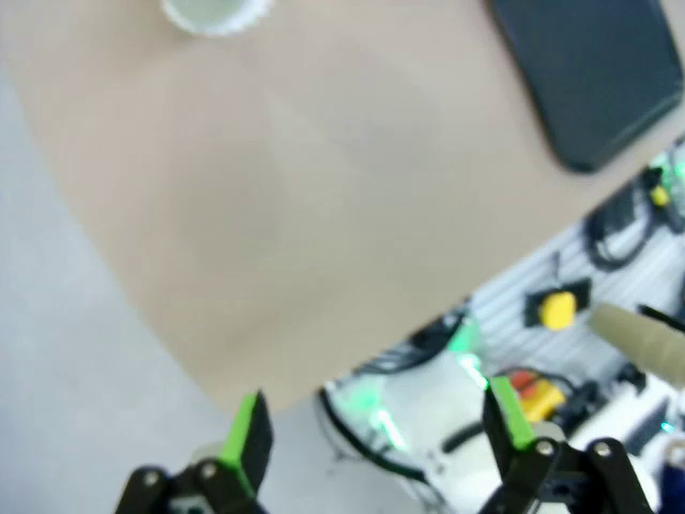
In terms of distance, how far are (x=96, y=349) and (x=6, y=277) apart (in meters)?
0.431

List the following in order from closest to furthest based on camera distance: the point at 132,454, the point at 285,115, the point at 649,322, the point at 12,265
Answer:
the point at 285,115 → the point at 649,322 → the point at 12,265 → the point at 132,454

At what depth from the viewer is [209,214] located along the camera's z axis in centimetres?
31.6

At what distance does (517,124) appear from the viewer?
0.352m

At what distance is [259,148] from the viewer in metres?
0.311

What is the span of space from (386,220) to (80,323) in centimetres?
120.4

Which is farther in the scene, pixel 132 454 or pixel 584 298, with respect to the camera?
pixel 132 454

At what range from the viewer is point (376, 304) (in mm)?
368

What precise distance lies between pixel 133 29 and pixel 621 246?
0.806m

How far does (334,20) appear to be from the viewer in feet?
0.965

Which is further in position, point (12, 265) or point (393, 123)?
point (12, 265)

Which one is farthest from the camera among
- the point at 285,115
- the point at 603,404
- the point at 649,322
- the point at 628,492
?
the point at 603,404

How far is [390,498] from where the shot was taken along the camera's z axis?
1.469 metres

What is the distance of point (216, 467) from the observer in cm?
9.0

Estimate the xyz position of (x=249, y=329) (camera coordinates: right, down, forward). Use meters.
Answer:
(-0.086, 0.060, 0.348)

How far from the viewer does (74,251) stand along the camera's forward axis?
40.66 inches

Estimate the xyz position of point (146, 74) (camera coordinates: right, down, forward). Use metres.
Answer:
(-0.167, -0.159, 0.273)

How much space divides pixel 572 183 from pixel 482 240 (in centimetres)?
13.6

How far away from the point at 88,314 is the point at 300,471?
947 millimetres

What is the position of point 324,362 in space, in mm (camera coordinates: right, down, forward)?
(-19, 96, 372)

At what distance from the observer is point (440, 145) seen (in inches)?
13.45

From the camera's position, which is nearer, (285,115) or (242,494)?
(242,494)

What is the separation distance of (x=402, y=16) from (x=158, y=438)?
58.18 inches
